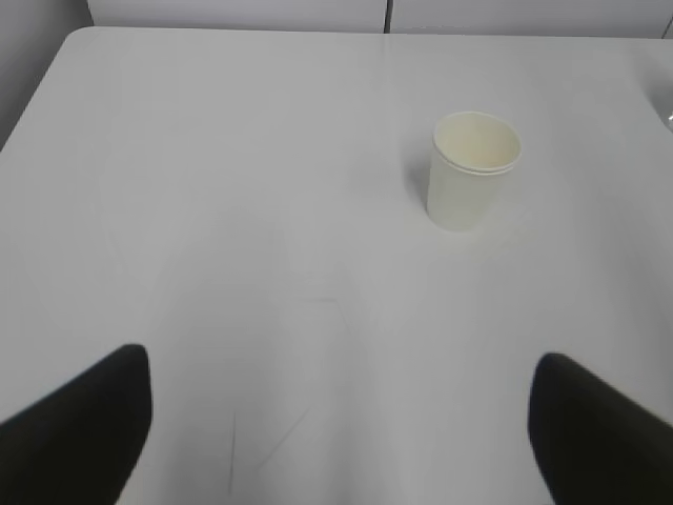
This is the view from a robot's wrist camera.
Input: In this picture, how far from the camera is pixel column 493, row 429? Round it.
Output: 34 cm.
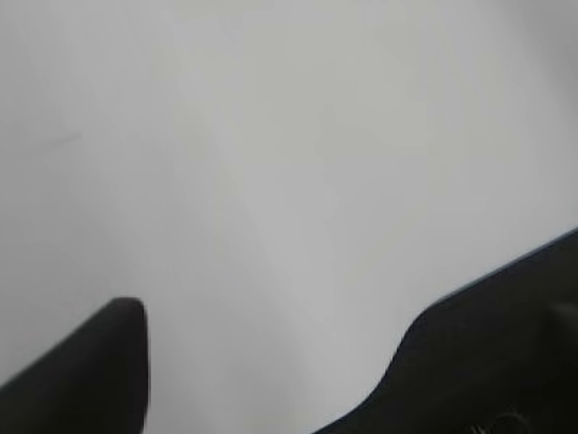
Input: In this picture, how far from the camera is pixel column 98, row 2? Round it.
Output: 37 cm.
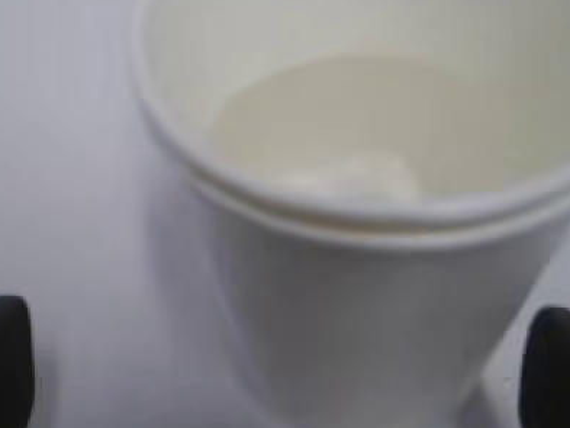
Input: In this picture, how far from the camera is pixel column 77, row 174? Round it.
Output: 19 cm.
